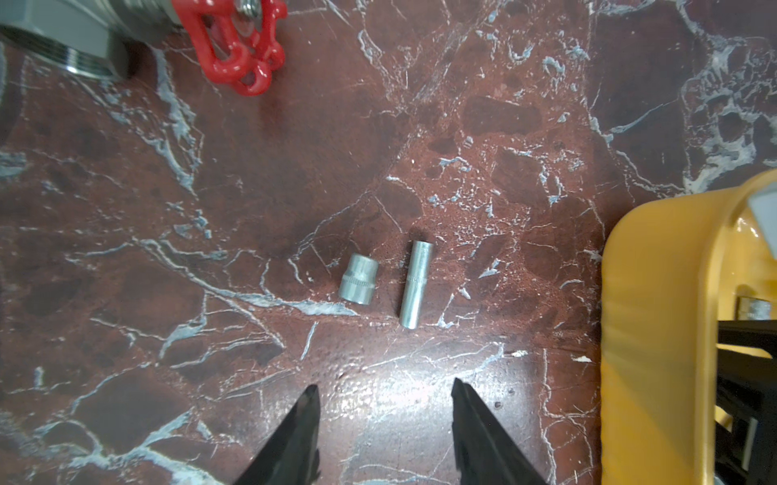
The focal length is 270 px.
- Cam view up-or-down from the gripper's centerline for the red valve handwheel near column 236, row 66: Up
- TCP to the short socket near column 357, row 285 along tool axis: 5.4 centimetres
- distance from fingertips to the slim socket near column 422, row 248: 7.7 centimetres
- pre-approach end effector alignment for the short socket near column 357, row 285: Left by 1.6 centimetres, then up by 0.5 centimetres
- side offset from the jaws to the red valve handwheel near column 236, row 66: Left by 5.8 centimetres
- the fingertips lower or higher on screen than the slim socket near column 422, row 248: Lower
